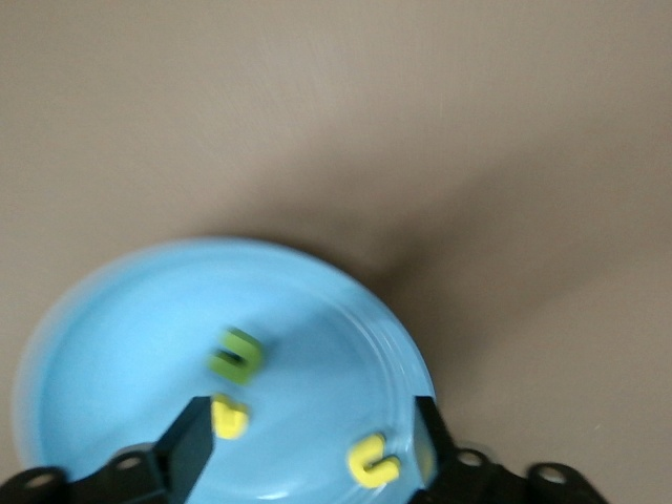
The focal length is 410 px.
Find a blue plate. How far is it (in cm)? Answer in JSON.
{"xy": [112, 364], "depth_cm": 19.9}
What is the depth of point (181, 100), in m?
0.177
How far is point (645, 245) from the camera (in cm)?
20.0
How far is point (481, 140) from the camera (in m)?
0.186
